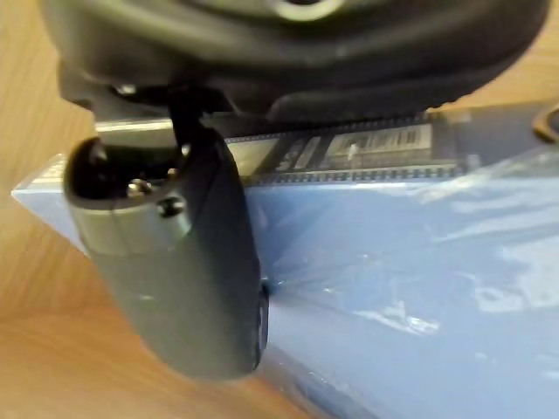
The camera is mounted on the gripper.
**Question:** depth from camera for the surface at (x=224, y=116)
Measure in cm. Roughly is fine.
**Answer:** ~9 centimetres.

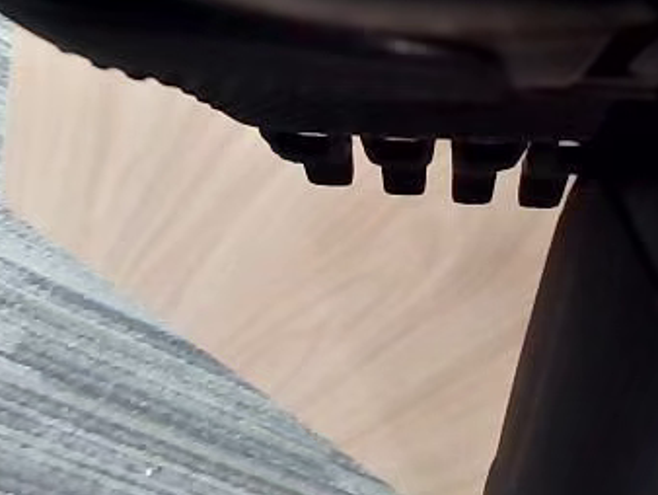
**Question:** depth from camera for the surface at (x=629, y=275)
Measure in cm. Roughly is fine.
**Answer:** ~5 centimetres.

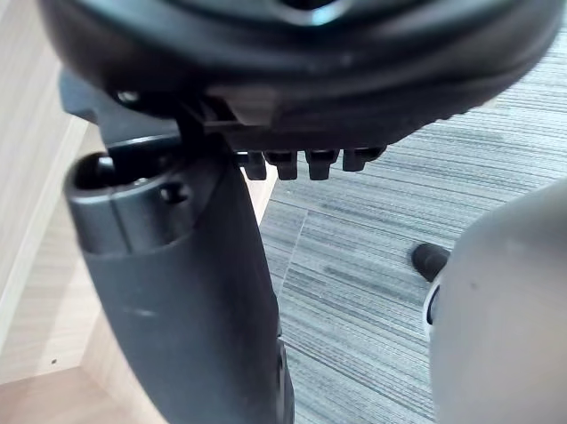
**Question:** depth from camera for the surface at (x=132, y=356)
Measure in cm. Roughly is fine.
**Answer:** ~6 centimetres.

